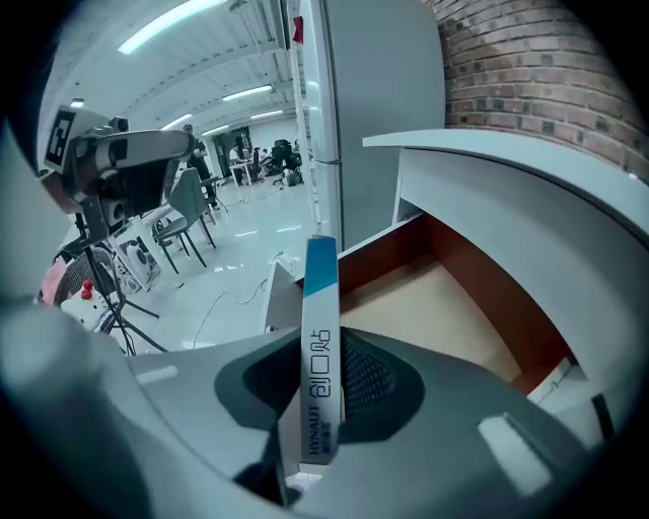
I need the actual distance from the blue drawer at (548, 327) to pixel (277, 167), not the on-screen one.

I'd need a view that shows the blue drawer, and this one doesn't.

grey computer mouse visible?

No.

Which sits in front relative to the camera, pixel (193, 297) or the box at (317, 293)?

The box at (317, 293).

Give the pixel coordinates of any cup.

I can't find the cup in this picture.

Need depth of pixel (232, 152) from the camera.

360.2 cm.

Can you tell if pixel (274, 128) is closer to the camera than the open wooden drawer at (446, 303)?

No.

